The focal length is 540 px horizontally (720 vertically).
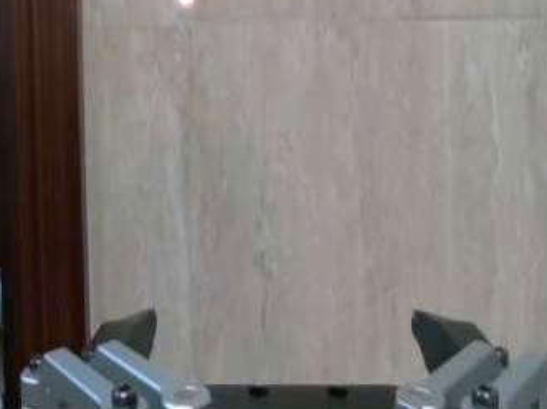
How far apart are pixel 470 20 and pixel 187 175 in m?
0.285

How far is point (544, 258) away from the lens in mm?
516

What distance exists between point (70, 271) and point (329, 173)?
0.766 ft

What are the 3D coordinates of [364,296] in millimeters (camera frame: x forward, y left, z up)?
(498, -83, -61)

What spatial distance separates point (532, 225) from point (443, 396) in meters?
0.426

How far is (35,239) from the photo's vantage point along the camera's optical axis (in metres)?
0.446

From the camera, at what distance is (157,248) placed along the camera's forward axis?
47.6 cm

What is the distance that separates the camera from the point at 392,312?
1.646ft

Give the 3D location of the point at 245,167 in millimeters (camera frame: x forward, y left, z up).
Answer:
(482, 25, 27)

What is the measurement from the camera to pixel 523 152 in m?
0.510

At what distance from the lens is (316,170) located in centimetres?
49.0

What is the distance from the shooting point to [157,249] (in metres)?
0.476

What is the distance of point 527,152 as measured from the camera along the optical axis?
0.511 metres

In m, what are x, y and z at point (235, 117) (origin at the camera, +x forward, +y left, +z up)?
(0.480, 0.034, 0.060)

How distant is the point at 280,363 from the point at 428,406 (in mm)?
366

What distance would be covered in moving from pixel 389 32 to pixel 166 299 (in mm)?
273

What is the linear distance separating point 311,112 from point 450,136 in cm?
13.2

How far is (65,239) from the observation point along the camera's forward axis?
445mm
